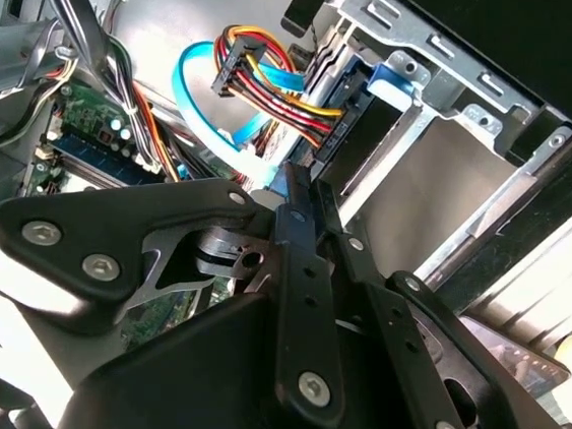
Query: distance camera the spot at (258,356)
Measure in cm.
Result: 7.3 centimetres
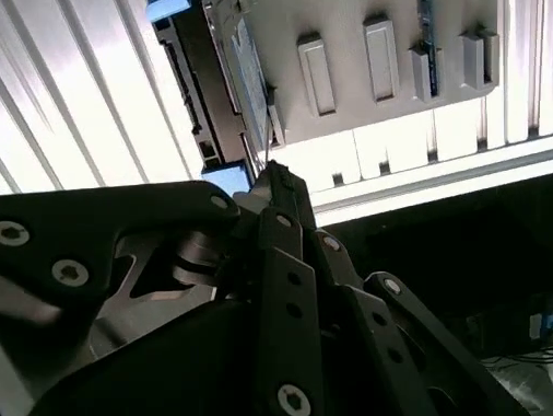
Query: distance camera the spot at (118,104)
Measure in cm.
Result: 34.0 centimetres
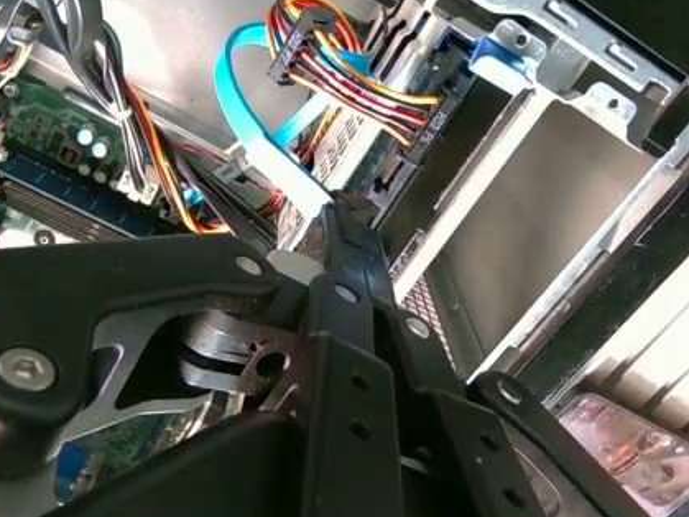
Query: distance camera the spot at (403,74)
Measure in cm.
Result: 20.8 centimetres
